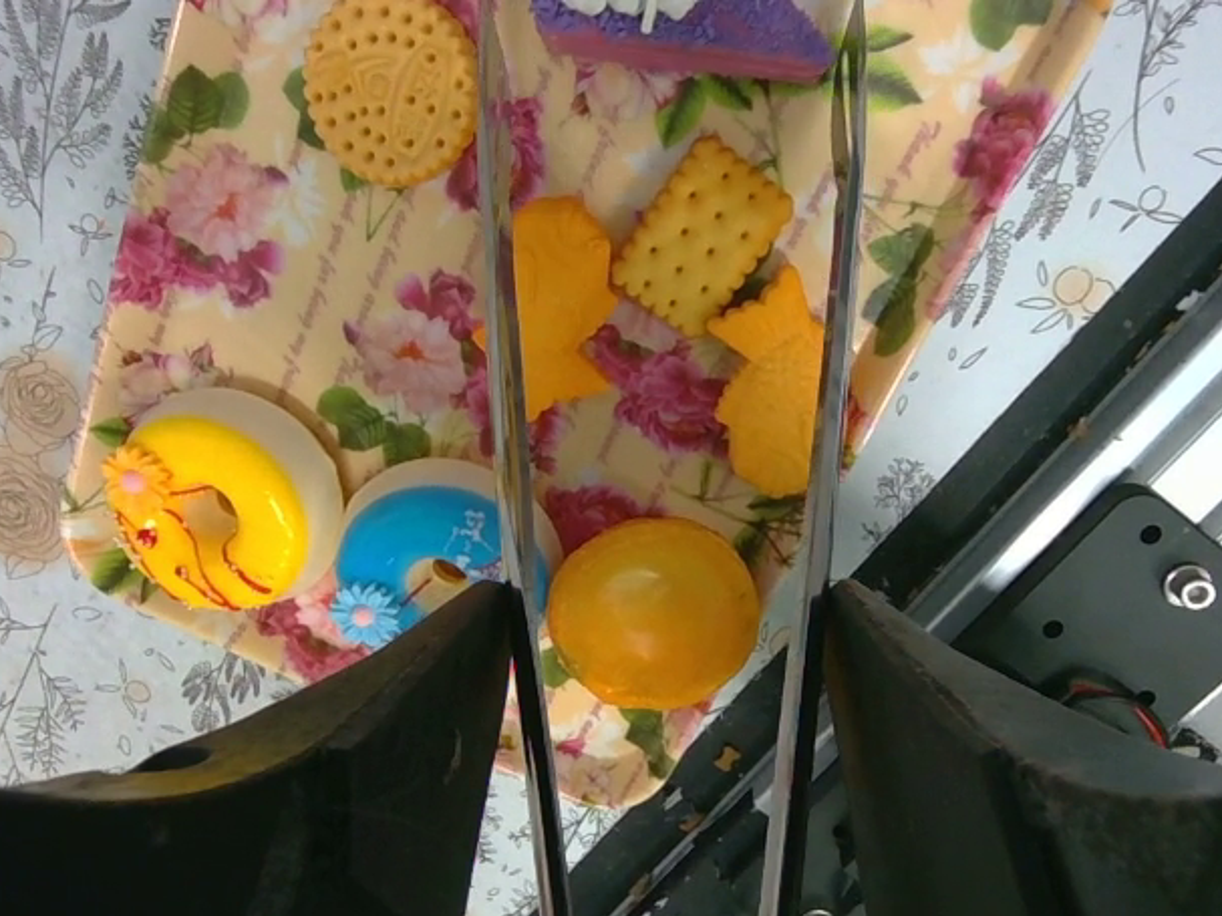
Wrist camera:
Operator: Which one is less deep in the scene, the purple cake or the blue donut at (421,522)? Return JSON.
Robot: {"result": "purple cake"}
Operator: How far off is the flowered tray at (290,272) from the blue donut at (421,522) (inches)? No need to be exact. Return JSON.
Robot: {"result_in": 3}
Operator: Could you tell me how far apart the orange ball at (653,613) and the purple cake at (735,39) really are (inches)? No need to be exact. Return JSON.
Robot: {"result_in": 6}
Operator: I want to know how far the yellow donut at (220,474) is from the camera. Give it in inches. No need to be exact. Return JSON.
Robot: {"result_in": 10}
